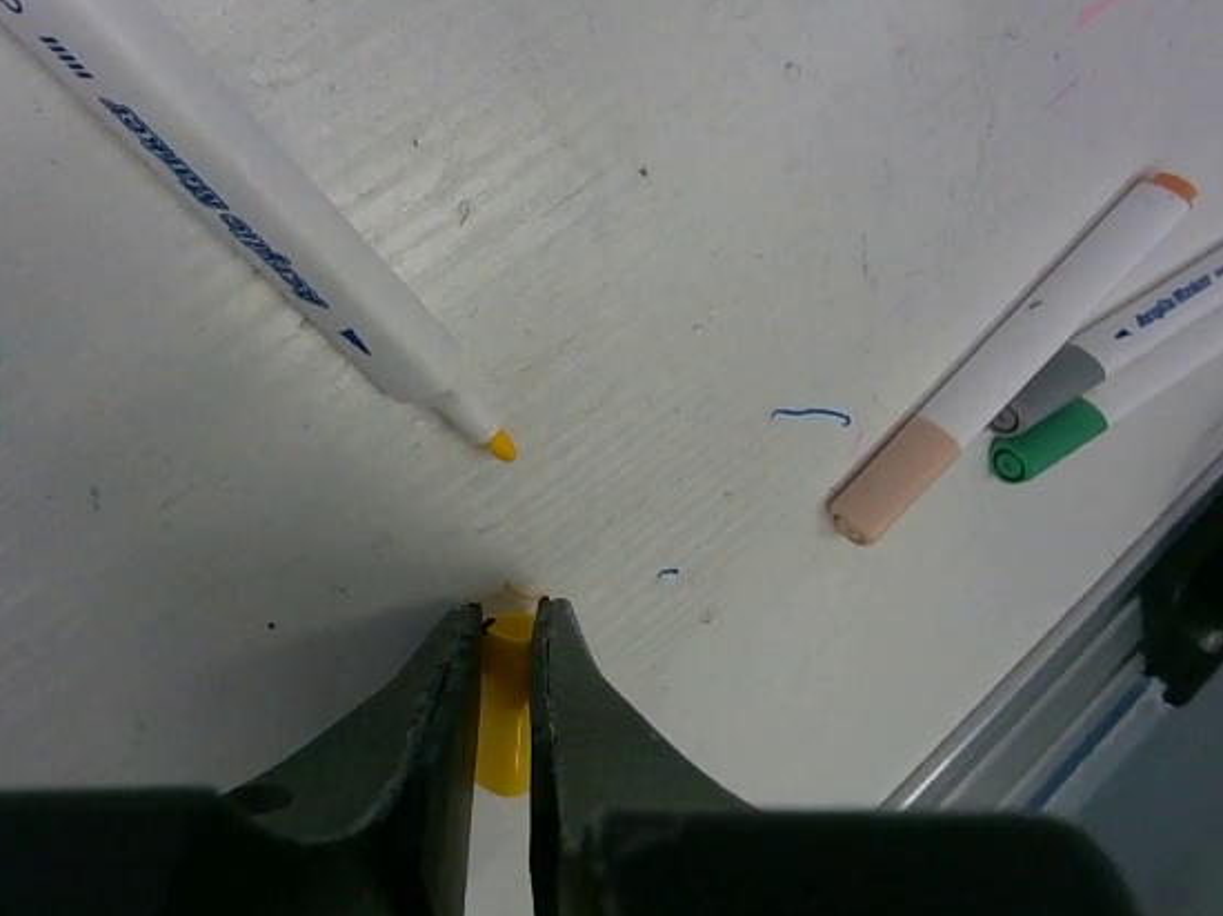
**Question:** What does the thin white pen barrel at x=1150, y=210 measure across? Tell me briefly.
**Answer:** Probably around 13 mm.

